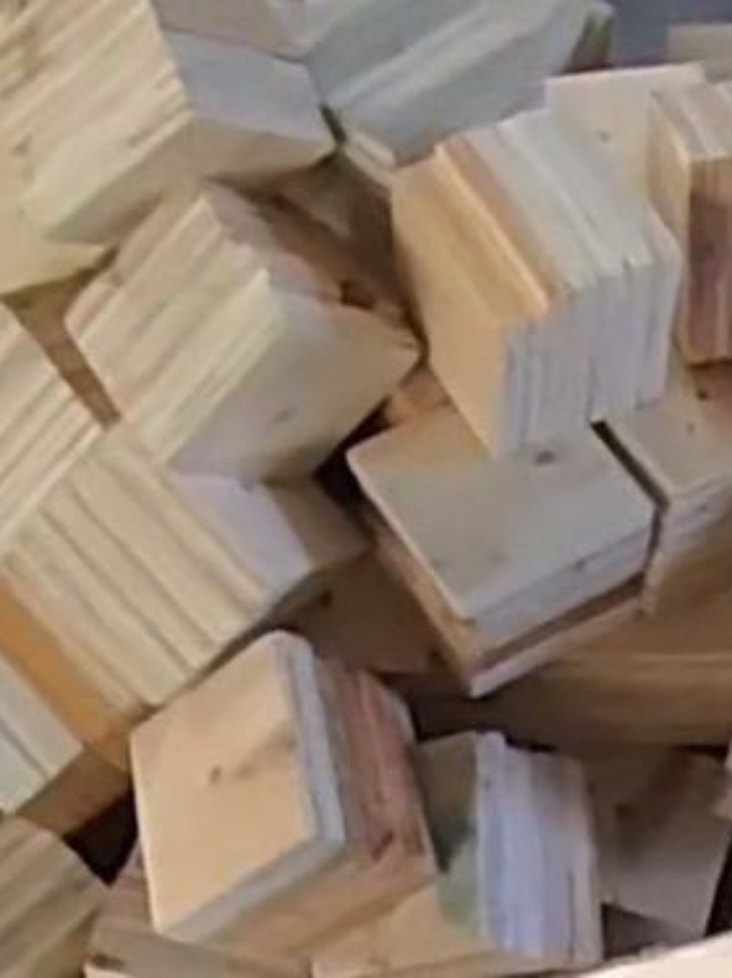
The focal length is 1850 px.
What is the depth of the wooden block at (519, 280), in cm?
75.8
